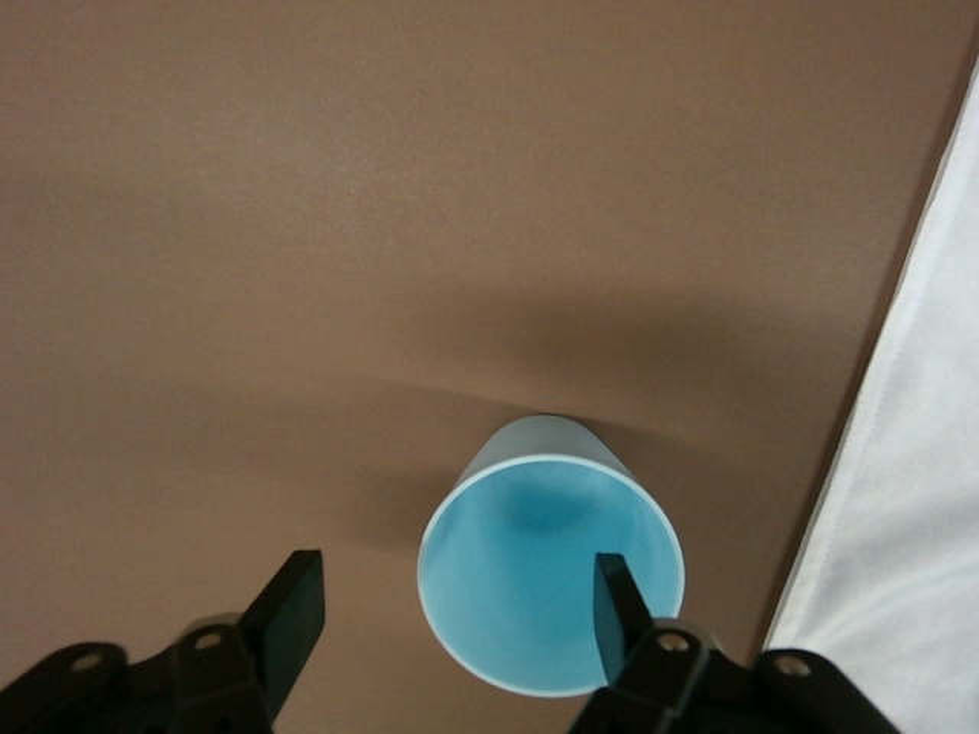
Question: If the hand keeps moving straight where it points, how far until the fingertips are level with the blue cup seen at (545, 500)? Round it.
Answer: 8 centimetres

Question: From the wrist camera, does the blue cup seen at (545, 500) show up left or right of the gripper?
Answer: Right

